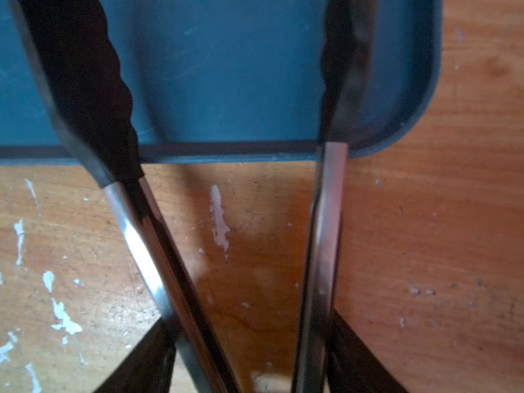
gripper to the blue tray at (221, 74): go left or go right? left
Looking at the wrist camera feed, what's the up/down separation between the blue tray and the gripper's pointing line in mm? 87 up
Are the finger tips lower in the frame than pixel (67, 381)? no
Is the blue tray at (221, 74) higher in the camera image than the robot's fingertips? yes
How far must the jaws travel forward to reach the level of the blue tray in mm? 49
